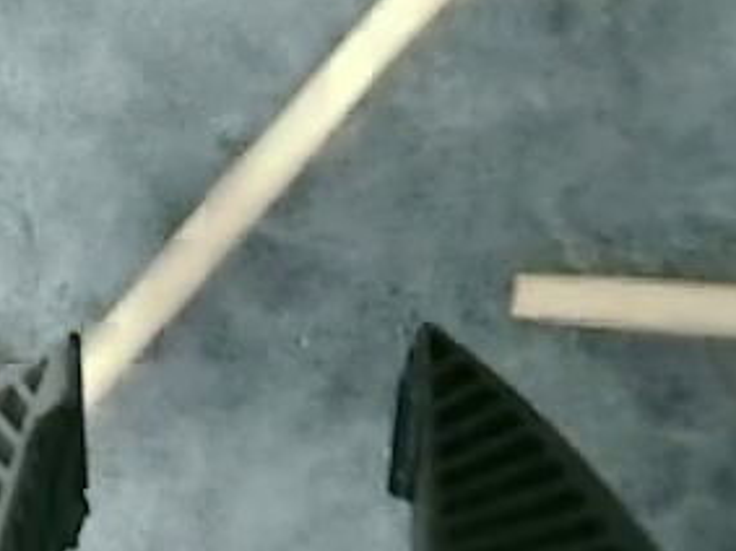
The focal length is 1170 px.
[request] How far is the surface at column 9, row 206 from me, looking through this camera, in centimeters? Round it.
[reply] 14
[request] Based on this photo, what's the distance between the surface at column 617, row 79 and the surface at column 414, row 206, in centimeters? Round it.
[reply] 3
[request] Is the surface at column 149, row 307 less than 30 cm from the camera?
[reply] Yes.
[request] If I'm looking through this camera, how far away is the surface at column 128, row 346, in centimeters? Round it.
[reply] 14
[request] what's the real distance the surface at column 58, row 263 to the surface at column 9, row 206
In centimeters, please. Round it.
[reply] 1
